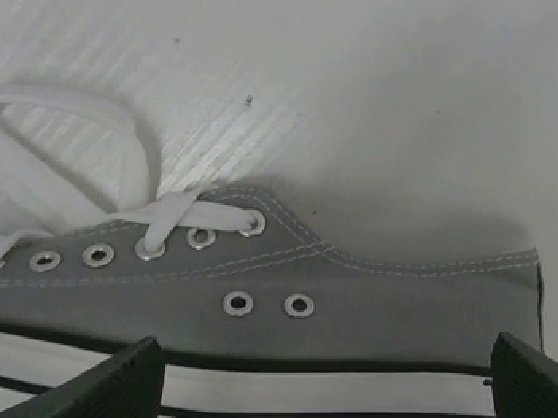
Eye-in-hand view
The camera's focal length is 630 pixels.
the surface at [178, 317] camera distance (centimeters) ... 18
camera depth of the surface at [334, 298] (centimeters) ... 18
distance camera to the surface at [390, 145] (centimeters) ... 21
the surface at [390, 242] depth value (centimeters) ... 22
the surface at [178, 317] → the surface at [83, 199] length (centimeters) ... 7
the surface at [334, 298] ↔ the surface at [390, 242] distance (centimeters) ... 4
